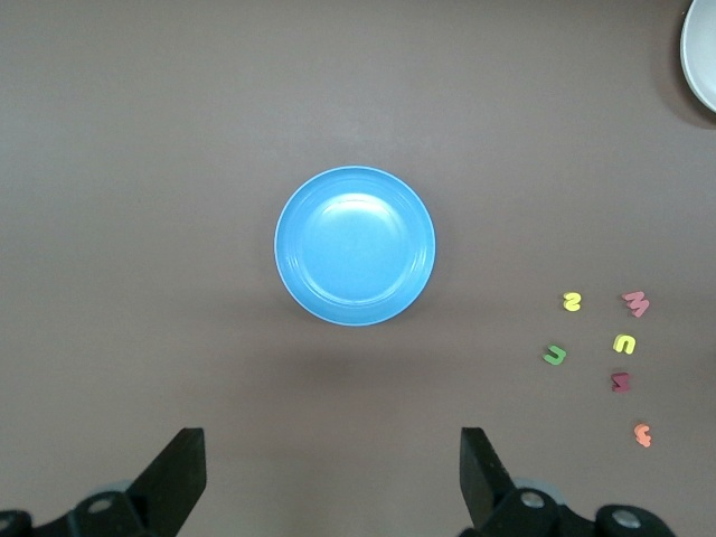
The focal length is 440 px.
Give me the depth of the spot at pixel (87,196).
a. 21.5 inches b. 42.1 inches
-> a.
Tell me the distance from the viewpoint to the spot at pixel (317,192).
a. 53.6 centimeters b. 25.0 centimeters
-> a.
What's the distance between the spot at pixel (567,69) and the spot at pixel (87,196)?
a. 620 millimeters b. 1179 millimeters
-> a.
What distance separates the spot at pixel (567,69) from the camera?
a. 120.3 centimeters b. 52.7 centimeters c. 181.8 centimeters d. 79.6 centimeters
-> b.
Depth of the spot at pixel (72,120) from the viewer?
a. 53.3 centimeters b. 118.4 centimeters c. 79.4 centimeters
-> a.
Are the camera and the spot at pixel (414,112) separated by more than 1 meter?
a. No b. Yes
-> a.
